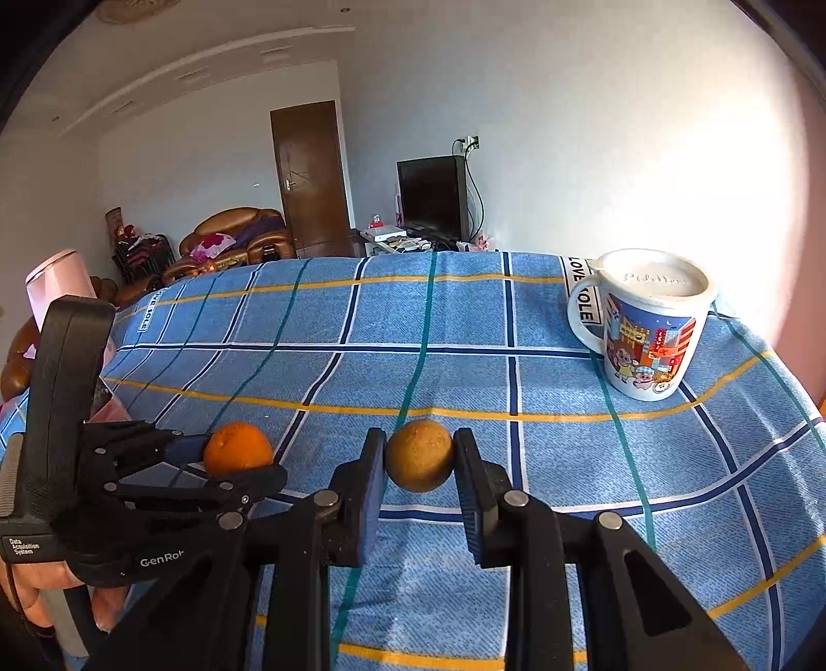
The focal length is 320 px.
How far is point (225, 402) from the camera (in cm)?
24.2
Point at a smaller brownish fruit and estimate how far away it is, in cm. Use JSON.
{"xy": [419, 456], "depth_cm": 10.4}
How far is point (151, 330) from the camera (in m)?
0.367
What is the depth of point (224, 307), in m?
0.350
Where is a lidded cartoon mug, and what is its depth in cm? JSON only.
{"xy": [648, 331], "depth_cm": 16.7}
